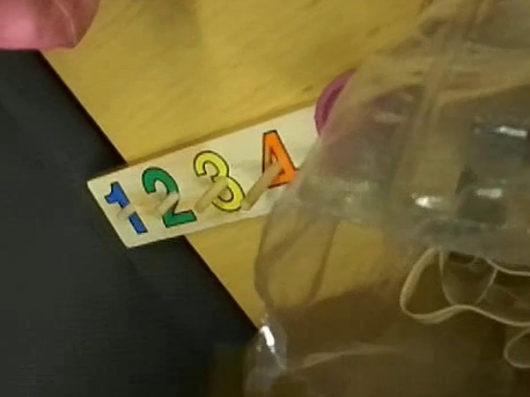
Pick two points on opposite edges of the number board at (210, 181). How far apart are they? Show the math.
True span ~ 5.3 cm
Endpoints: (198, 143), (224, 224)
Span in pixels = sqrt((224 - 198)**2 + (224 - 143)**2) = 85 px
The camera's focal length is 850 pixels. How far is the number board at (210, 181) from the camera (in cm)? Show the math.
Depth = focal length * true span / span in pixels = 850 * 5.3 / 85 = 53.0 cm
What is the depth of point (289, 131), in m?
0.46
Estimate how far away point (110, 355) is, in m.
0.55
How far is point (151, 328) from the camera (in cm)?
57.3
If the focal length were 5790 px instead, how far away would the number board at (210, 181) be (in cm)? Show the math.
Depth = focal length * true span / span in pixels = 5790 * 5.3 / 85 = 361.0 cm
